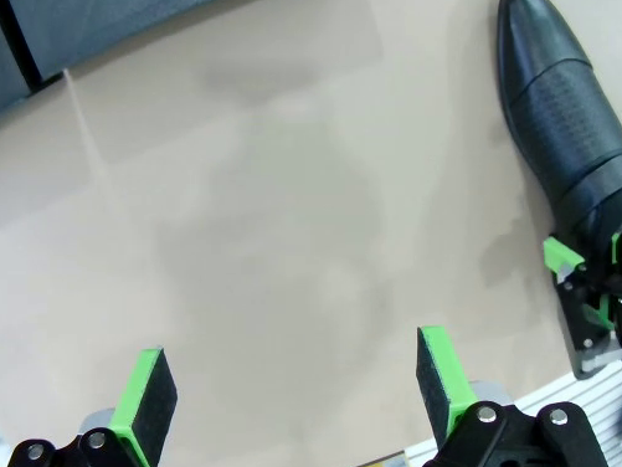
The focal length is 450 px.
The spot at pixel (122,138) farther than the spot at pixel (24,58) by? In mm, please.
Answer: 77 mm
Is the spot at pixel (196,235) or the spot at pixel (121,430) the nearer one?
Answer: the spot at pixel (121,430)
How far apart are the spot at pixel (122,138) and the spot at pixel (274,113) in real space, point to point? In mm, please.
Answer: 113 mm
Which is nearer to the camera, would you say: the spot at pixel (274,113) or the spot at pixel (499,350)?
Answer: the spot at pixel (274,113)
Could you estimate how far the spot at pixel (423,39) is from the camera? In mm, please.
Answer: 305 mm
Based on this photo, what's the distance between the spot at pixel (499,350) and the spot at pixel (24,58)? In mm, please.
Answer: 436 mm
What's the length of the vector from the spot at pixel (423,39) to the spot at pixel (196,235)? In mm, please.
Answer: 223 mm
